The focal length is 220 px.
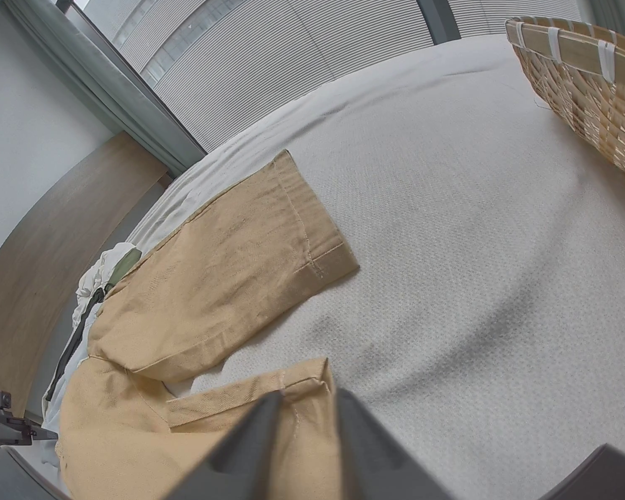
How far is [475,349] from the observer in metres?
0.058

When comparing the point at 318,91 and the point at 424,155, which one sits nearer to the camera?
the point at 424,155

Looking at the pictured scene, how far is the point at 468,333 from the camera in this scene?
0.063 meters

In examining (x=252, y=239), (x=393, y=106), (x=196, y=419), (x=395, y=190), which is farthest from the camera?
(x=393, y=106)

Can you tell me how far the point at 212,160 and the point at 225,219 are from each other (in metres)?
0.711

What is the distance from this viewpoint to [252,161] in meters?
0.363

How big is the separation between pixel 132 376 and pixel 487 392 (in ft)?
0.667

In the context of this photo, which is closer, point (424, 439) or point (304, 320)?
point (424, 439)

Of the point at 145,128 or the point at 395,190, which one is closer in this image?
the point at 395,190

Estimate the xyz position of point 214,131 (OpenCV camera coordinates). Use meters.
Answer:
(-0.579, -0.725, 1.167)

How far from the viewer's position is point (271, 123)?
634mm

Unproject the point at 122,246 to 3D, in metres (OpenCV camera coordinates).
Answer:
(-0.531, -0.027, 0.485)

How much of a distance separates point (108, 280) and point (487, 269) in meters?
0.671

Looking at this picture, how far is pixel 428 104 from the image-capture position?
0.670 ft

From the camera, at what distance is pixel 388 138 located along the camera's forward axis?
0.188 metres

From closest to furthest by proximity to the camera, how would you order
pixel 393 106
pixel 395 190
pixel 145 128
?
pixel 395 190, pixel 393 106, pixel 145 128

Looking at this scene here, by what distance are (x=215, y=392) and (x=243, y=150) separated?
50.6 cm

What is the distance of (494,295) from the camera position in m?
0.066

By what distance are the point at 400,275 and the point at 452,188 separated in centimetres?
6.5

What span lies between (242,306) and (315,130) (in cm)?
28.7

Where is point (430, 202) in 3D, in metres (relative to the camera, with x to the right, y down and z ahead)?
(0.066, -0.028, 0.113)

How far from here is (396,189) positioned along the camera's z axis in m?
0.135

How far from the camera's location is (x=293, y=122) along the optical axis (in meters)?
0.442
